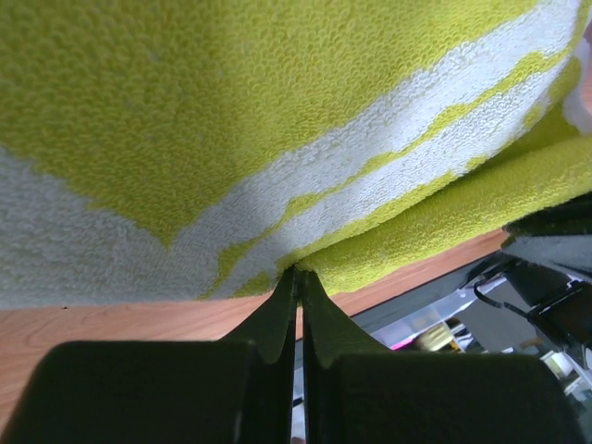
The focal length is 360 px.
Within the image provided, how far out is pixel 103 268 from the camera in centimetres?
6.6

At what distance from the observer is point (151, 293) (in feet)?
0.271

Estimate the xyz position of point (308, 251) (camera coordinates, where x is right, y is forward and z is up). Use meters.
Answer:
(0.002, 0.127, -0.009)

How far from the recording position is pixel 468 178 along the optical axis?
119mm

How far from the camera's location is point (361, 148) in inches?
3.31

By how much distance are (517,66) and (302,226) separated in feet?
0.224

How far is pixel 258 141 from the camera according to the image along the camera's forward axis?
0.221ft

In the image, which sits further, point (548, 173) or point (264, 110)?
point (548, 173)

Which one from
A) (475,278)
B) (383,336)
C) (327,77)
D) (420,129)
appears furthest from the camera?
(383,336)

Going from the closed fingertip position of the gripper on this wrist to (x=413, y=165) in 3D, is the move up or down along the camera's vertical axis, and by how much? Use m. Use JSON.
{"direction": "up", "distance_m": 0.037}

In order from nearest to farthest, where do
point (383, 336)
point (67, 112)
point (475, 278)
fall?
point (67, 112) → point (475, 278) → point (383, 336)

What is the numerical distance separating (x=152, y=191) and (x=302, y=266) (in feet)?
0.266

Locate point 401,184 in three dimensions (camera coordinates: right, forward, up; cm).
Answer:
(3.0, 10.8, 1.2)

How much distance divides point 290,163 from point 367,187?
33 millimetres

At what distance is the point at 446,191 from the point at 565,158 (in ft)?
0.114

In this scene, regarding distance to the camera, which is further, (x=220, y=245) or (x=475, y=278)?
(x=475, y=278)

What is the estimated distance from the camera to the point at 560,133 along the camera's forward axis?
113mm

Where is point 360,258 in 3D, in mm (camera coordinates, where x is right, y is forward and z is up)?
(21, 132, -12)

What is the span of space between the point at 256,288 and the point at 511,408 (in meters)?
0.100

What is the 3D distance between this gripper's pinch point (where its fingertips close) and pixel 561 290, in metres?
0.449

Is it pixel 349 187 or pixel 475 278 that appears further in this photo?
pixel 475 278

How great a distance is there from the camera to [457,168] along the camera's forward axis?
111 millimetres

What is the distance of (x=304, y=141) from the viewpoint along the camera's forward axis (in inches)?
2.89

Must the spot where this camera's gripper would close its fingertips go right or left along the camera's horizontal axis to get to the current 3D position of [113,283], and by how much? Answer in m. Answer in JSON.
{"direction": "left", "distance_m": 0.036}

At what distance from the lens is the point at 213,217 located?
0.261 feet

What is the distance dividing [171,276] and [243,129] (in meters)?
0.041

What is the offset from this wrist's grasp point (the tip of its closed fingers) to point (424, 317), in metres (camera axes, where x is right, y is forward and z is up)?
(0.198, 0.433, -0.130)
